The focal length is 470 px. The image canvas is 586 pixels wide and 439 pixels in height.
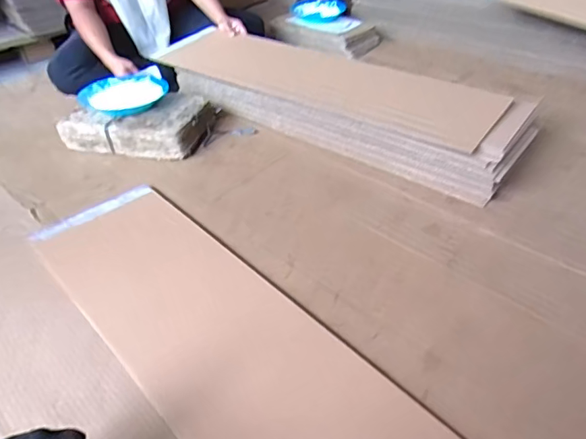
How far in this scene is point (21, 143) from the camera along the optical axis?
1.217 m

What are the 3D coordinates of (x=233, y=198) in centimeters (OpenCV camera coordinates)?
(-12.7, -4.6, 102.6)

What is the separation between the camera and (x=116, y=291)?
813 mm

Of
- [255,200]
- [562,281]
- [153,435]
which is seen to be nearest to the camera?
[153,435]

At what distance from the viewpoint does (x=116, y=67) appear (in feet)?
4.287

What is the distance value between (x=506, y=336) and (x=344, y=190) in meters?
0.439

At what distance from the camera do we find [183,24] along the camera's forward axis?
1470 mm

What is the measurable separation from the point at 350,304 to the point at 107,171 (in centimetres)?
67.7

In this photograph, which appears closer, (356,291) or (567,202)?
(356,291)

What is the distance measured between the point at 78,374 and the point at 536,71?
1.382 m

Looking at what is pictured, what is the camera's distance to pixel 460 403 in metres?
0.645

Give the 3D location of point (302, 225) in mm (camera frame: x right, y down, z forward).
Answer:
(20, 13, 933)

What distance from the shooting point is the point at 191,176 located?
42.56 inches

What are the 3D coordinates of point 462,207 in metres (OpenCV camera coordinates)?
(0.351, -0.026, 0.936)

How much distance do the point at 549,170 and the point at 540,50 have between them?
1.576 ft

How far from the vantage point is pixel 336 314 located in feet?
2.499

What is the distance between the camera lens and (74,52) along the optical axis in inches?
52.05

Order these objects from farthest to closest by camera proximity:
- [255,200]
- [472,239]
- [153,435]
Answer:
1. [255,200]
2. [472,239]
3. [153,435]

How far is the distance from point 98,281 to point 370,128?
2.014ft

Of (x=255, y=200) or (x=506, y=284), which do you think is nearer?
(x=506, y=284)

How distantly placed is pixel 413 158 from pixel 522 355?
18.50 inches

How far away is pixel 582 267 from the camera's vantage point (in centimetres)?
78.4

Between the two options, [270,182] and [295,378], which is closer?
[295,378]
